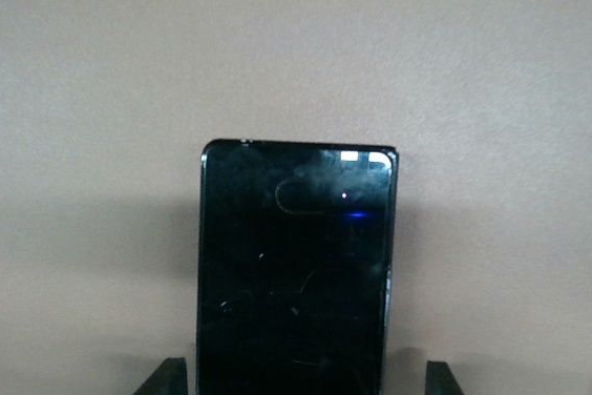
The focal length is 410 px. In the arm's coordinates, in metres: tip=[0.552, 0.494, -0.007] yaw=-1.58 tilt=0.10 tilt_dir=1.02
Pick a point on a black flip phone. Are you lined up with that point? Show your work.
Black flip phone: at (297, 214)
Going straight down, the gripper lands at: (309, 369)
Error right in the picture: about 0.001 m
Error up in the picture: about 0.064 m
Picture right, in the arm's axes = (cos(yaw), sin(yaw)) = (cos(-1.58), sin(-1.58)) = (-0.009, -1.000)
Picture up, in the arm's axes = (-sin(yaw), cos(yaw)) = (1.000, -0.009)
Move = error right * picture right + error up * picture up = 0.001 * (-0.009, -1.000) + 0.064 * (1.000, -0.009) = (0.064, -0.002) m
Goal = tip + move = (0.552, 0.494) + (0.064, -0.002) = (0.616, 0.492) m
Distance to move = sqrt(0.064^2 + (-0.002)^2) = 0.064 m
Lined up (within 0.02 m)? 0.064 >= 0.02, so no
